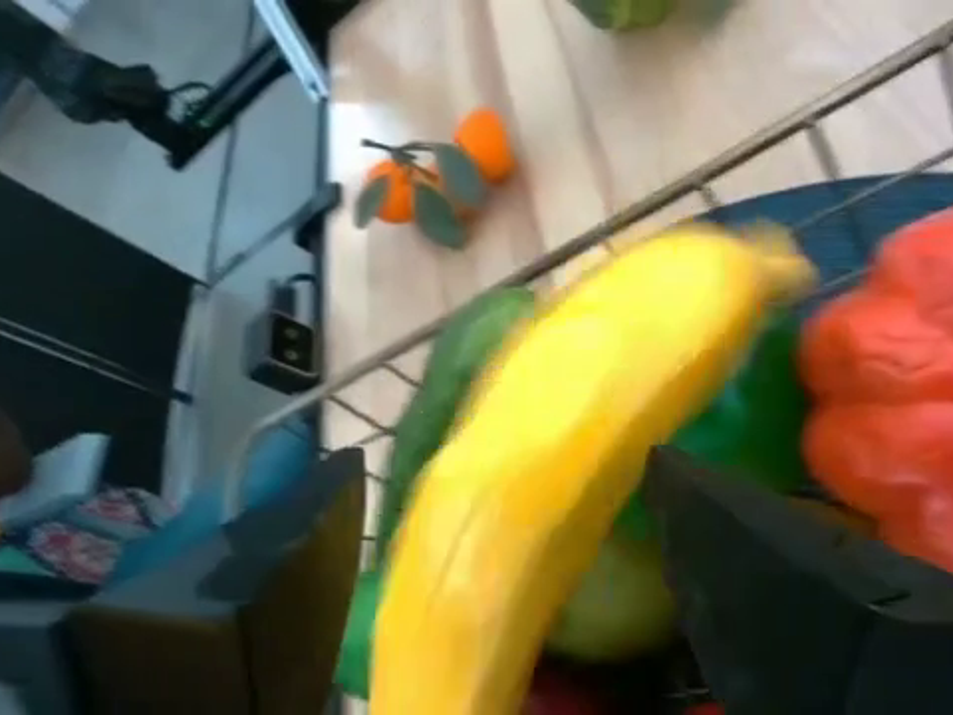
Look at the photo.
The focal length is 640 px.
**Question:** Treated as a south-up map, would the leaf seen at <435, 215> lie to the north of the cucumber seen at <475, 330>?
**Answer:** no

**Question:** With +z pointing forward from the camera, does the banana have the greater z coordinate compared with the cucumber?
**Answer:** no

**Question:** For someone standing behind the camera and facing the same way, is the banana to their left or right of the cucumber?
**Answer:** right

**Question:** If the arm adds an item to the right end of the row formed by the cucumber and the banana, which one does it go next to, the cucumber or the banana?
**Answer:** the banana

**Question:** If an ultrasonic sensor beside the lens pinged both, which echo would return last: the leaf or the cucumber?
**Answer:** the leaf

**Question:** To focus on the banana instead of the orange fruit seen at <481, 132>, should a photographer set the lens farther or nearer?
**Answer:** nearer

